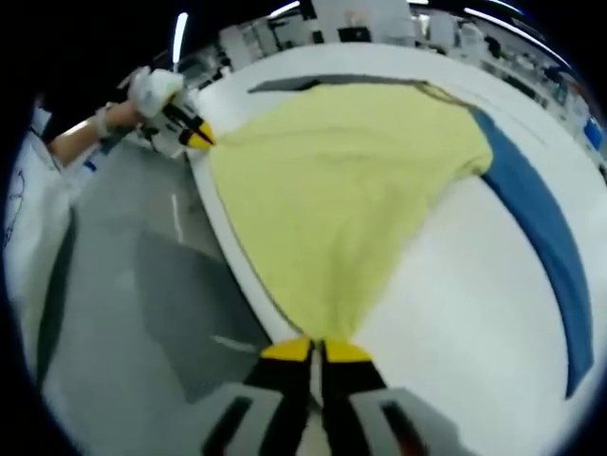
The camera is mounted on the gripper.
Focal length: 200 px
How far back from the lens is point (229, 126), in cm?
32.6
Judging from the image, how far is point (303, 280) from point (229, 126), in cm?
35.9
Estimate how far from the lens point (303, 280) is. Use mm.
147
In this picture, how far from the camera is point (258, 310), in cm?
14.4
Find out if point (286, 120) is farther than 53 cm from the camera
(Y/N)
N
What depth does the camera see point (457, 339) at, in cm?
9.9
